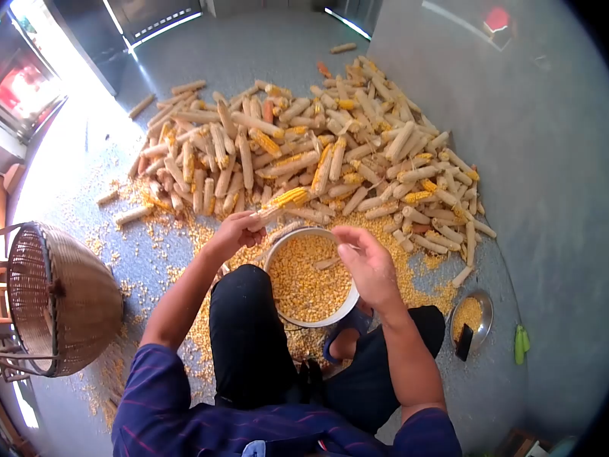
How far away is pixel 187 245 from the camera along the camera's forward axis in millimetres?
794

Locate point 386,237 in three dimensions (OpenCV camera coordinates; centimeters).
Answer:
(31.4, 3.5, 86.3)

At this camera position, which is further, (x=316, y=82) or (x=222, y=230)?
(x=316, y=82)

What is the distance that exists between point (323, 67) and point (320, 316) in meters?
1.150

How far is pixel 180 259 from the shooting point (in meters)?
0.779

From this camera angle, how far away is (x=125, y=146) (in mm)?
872

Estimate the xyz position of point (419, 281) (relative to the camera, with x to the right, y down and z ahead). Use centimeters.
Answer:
(46.8, 21.3, 85.5)

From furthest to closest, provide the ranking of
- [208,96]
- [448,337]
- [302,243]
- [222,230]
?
1. [208,96]
2. [448,337]
3. [302,243]
4. [222,230]

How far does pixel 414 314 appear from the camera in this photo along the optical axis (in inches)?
14.91

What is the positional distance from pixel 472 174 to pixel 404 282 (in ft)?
1.988

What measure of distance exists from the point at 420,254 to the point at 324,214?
1.437ft

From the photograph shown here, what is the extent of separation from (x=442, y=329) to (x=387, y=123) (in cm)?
75.0

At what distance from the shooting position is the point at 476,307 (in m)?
0.836

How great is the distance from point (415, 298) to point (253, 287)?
0.715 m

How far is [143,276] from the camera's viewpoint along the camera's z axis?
0.753 m

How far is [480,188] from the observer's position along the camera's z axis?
926 mm

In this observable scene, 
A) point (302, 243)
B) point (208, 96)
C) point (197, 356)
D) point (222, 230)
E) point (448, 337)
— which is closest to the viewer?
point (222, 230)

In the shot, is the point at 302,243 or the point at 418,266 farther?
the point at 418,266

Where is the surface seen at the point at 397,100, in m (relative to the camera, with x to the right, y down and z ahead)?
(0.480, -0.649, 0.996)

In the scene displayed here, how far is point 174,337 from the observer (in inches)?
14.02

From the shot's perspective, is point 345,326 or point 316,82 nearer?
point 345,326

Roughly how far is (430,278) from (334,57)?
1245mm

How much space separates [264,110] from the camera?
2.522 feet
